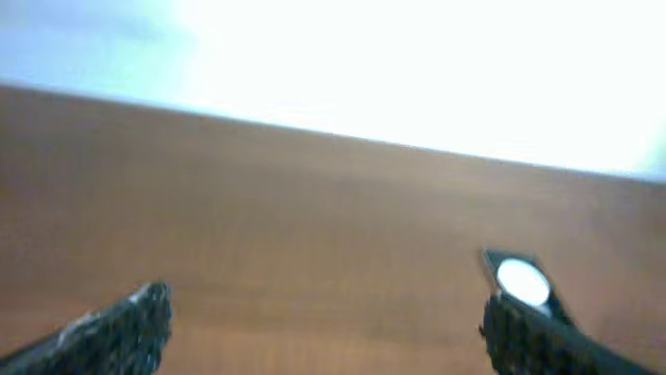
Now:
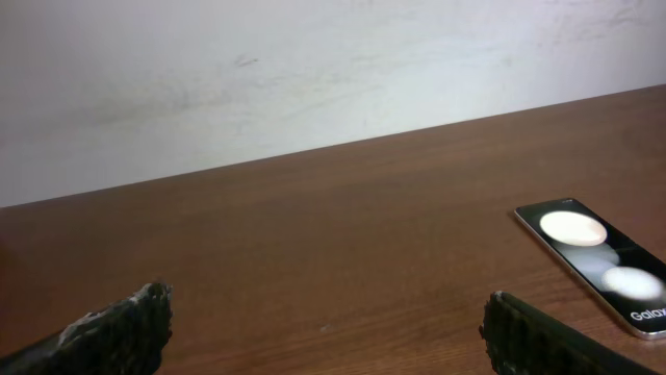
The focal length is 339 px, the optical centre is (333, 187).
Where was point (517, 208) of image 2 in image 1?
[487, 248]
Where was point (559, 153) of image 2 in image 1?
[535, 209]
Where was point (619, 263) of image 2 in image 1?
hidden
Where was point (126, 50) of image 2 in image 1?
out of view
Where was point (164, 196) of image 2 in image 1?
[168, 131]
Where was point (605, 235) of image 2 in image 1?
[547, 295]
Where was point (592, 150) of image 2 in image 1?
[563, 216]
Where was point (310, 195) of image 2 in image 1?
[308, 176]
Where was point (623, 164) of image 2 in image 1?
[583, 237]
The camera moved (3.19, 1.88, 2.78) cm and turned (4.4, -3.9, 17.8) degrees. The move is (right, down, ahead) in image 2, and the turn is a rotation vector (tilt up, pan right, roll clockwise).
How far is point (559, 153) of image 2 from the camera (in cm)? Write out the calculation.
Same point in image 1: (535, 209)
Lens distortion: small
Without the rotation = (535, 209) rotated by (-4.4, 3.9, -17.8) degrees = (568, 167)
Disparity in y = 167 − 153 = 14 px
Pixels from centre = 167 − 187 = -20 px
Depth = (focal length × move down − pixels from centre × move ahead) ÷ disparity = (339 × 1.88 − (-20) × 2.78) ÷ 14 = (637.32 − (-55.6)) ÷ 14 = 692.92 ÷ 14 = 49.5 cm
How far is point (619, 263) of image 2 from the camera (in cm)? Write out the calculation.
Same point in image 1: hidden, so can't triangulate
Estimated depth ≈ 30.0 cm
